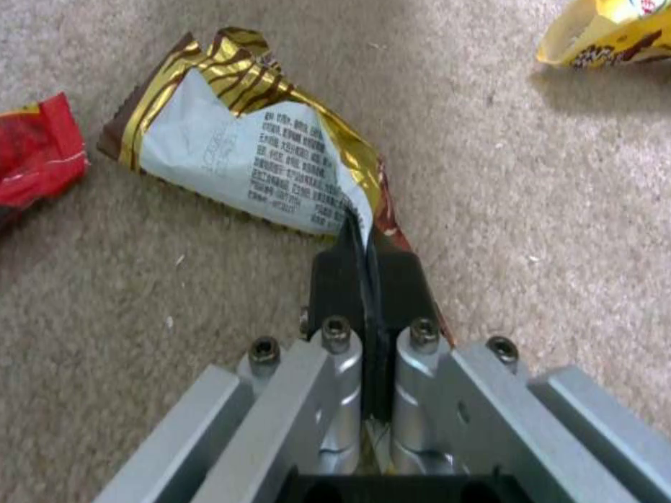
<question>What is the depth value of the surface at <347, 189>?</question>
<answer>13.3 centimeters</answer>
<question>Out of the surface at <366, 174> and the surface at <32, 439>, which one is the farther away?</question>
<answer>the surface at <366, 174></answer>
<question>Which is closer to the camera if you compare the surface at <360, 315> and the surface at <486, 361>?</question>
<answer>the surface at <486, 361></answer>
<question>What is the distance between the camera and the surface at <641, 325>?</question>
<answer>15.1 centimeters</answer>
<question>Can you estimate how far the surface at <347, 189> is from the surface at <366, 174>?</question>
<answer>1.4 centimeters</answer>
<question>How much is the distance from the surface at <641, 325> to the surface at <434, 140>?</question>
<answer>10.8 centimeters</answer>
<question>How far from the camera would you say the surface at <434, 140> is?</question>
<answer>17.8 centimeters</answer>
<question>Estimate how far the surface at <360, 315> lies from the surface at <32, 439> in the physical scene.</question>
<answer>9.7 centimeters</answer>
